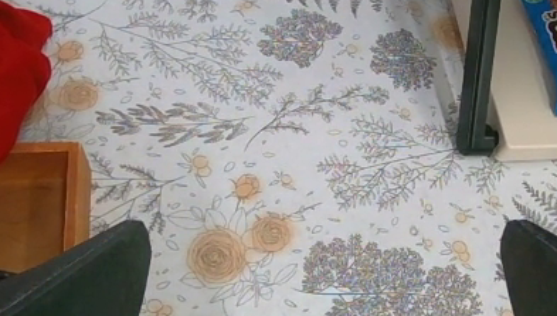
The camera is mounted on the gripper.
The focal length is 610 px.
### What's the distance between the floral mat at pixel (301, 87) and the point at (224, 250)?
14.7 cm.

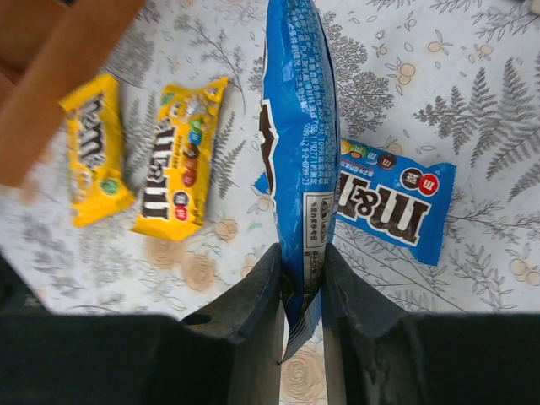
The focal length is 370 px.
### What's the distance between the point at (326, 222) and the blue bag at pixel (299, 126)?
3.1 cm.

